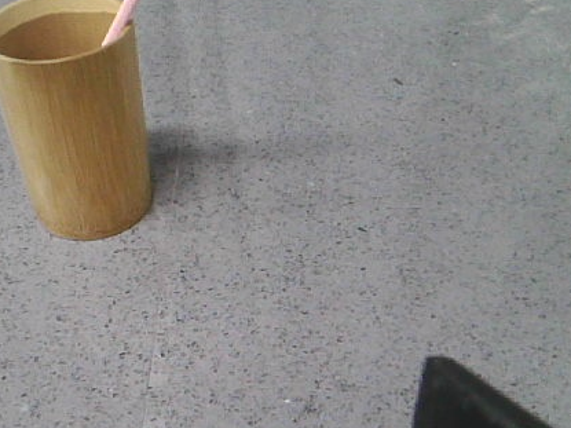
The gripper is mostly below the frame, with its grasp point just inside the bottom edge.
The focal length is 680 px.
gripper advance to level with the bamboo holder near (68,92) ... 10 in.
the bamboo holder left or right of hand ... Left.
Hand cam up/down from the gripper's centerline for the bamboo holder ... Up.
